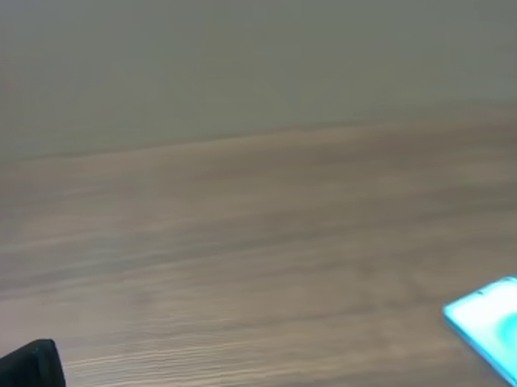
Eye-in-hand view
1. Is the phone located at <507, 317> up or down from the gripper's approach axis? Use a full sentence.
For pointing at the phone located at <507, 317>, the required vertical shift in gripper coordinates is down.
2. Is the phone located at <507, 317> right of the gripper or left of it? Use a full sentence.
In the photo, the phone located at <507, 317> is found to the right of the gripper.
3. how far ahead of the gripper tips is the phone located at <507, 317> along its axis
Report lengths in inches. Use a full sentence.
In the pointing direction, the distance still to close between the jaws and the phone located at <507, 317> is 6.9 inches.
